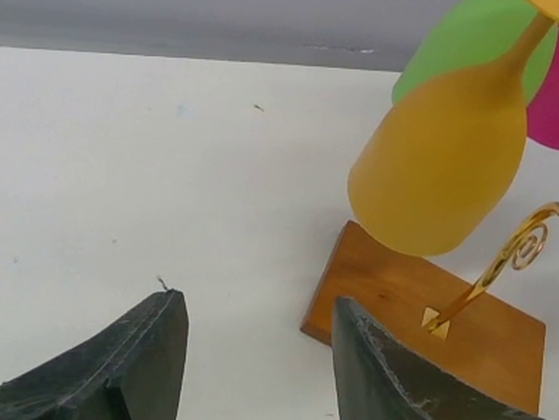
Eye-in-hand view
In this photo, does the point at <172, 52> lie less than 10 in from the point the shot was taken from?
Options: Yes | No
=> No
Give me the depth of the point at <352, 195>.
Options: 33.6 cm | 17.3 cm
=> 33.6 cm
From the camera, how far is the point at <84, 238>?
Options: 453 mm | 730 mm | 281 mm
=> 453 mm
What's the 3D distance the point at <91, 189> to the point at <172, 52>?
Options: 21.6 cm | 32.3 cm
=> 21.6 cm
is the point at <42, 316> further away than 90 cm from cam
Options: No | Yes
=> No
